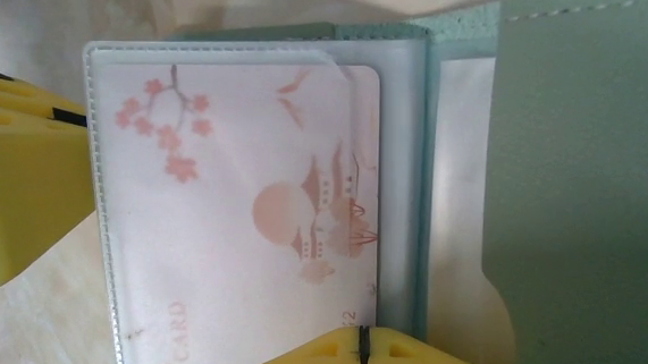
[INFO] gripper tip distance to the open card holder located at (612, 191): 5.8 centimeters.
